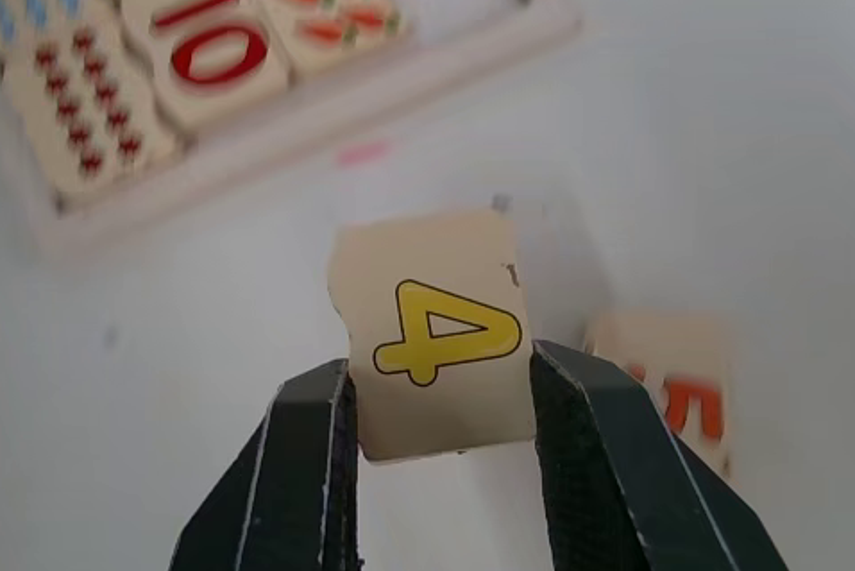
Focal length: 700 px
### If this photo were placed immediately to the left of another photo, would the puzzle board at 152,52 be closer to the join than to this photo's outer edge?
no

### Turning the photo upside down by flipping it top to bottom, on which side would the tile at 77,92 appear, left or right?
left

